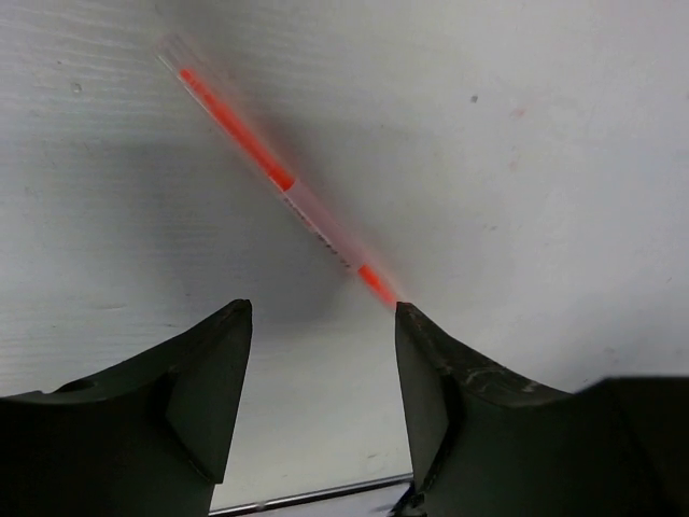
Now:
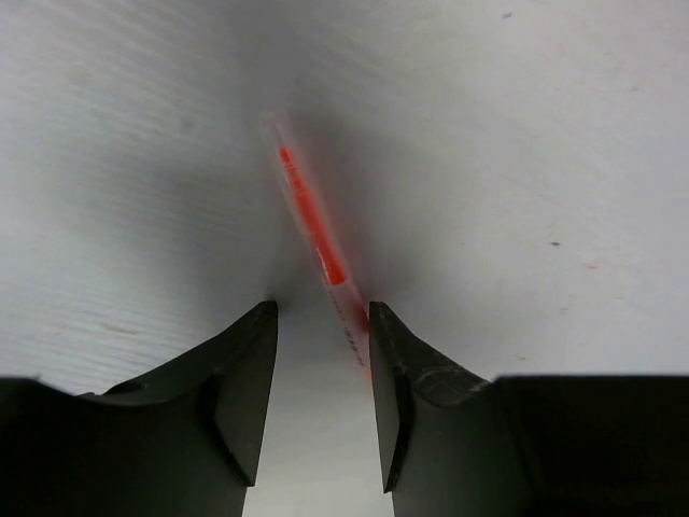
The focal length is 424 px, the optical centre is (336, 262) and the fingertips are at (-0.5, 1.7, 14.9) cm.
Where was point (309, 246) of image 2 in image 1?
[251, 165]
